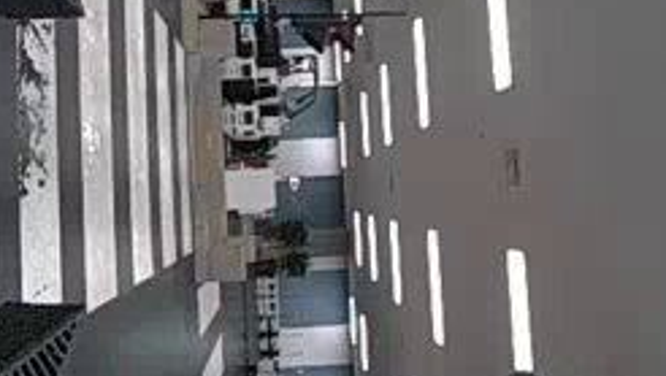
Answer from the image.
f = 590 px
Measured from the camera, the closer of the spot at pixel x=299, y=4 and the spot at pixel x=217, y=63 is the spot at pixel x=217, y=63.
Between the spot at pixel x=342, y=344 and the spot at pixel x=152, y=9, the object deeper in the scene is the spot at pixel x=342, y=344.
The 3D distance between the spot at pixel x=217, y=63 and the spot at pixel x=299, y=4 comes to 5.35m.
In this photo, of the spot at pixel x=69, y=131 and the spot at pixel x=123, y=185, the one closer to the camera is the spot at pixel x=69, y=131.
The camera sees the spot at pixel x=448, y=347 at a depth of 6.29m.
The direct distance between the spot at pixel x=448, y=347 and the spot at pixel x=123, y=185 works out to 3.96m.
